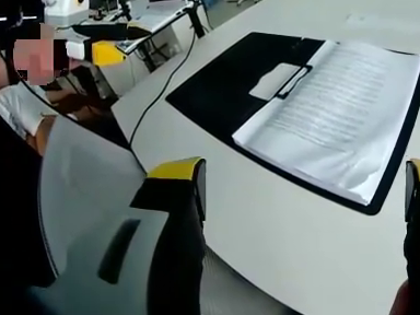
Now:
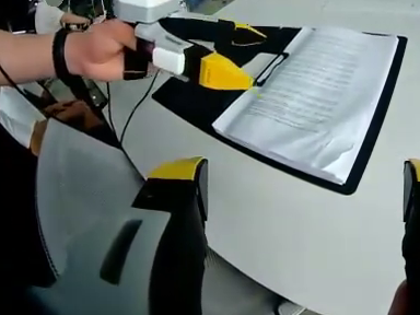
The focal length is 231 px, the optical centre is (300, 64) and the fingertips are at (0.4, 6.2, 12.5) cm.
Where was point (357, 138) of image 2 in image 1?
[383, 159]
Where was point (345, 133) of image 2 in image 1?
[372, 154]
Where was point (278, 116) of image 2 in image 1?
[302, 132]
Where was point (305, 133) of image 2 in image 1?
[331, 152]
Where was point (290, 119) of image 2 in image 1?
[315, 136]
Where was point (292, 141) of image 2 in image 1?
[318, 159]
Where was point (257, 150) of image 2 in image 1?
[280, 166]
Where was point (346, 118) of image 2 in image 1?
[372, 139]
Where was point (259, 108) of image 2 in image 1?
[283, 123]
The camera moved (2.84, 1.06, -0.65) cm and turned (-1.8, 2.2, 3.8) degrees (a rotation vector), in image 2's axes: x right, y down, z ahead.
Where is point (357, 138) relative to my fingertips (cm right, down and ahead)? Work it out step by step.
Same point in image 1: (383, 159)
Lens distortion: too large to triangulate
Estimated depth: about 26.2 cm
Right of the camera: about 6.7 cm
Down from the camera: about 8.9 cm
From the fingertips = (right, down, depth) - fingertips = (6.7, 8.9, 26.2) - (0.4, 6.2, 12.5) = (6.3, 2.7, 13.7) cm
Would the fingertips close on that exact spot? no
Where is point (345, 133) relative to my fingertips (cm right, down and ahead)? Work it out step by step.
Same point in image 1: (372, 154)
Lens distortion: too large to triangulate
Estimated depth: about 26.7 cm
Right of the camera: about 5.4 cm
Down from the camera: about 8.4 cm
From the fingertips = (right, down, depth) - fingertips = (5.4, 8.4, 26.7) - (0.4, 6.2, 12.5) = (5.0, 2.2, 14.2) cm
Would the fingertips close on that exact spot? no
